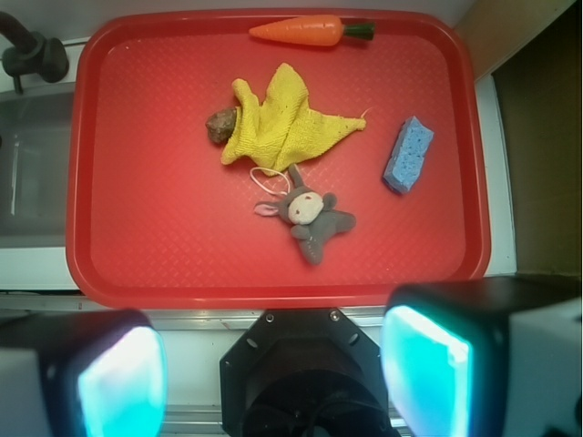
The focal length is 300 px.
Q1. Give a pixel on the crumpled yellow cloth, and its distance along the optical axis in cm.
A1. [277, 127], 27.7 cm

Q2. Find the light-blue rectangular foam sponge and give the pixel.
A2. [408, 153]

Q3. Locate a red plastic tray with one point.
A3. [164, 247]

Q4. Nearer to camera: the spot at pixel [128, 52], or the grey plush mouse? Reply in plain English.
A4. The closer one is the grey plush mouse.

